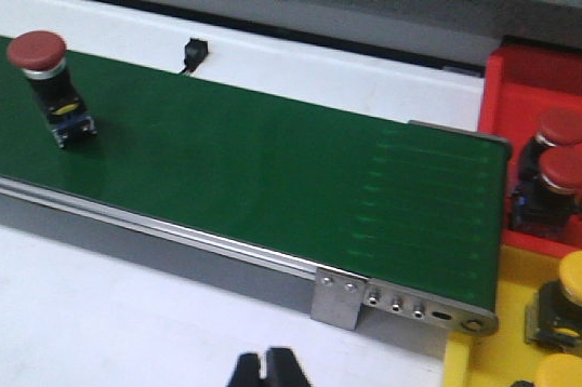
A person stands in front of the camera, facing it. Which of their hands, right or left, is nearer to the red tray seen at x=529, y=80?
left
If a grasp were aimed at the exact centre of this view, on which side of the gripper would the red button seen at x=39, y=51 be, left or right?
left
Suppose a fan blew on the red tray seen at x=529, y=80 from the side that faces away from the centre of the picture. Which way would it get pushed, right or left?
left
